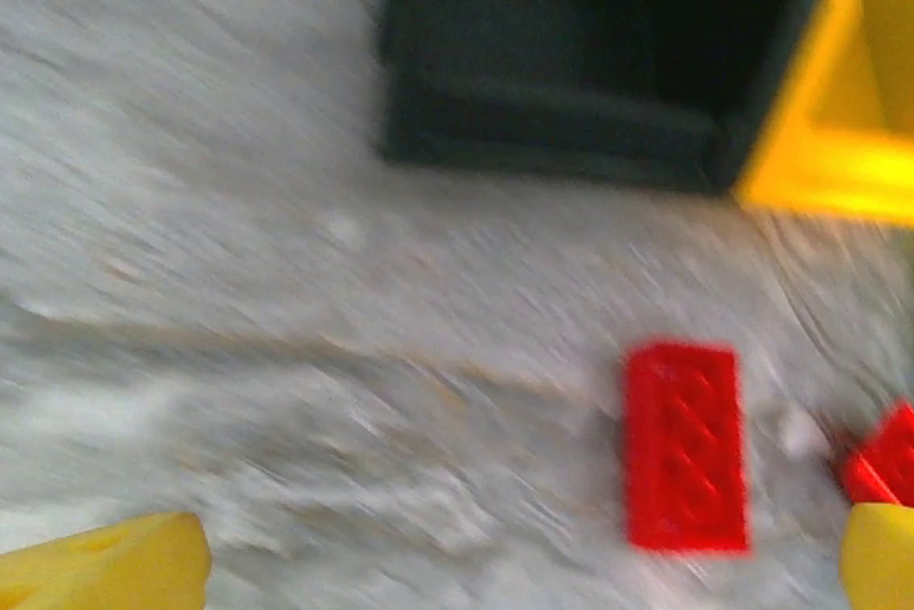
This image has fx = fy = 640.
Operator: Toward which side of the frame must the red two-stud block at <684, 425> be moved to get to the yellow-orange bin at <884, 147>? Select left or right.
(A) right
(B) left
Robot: A
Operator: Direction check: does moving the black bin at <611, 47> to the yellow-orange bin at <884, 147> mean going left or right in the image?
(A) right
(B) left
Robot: A
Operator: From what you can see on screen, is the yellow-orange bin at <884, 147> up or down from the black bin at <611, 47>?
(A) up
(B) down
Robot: B
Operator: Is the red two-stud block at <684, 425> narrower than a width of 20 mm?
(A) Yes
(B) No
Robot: B
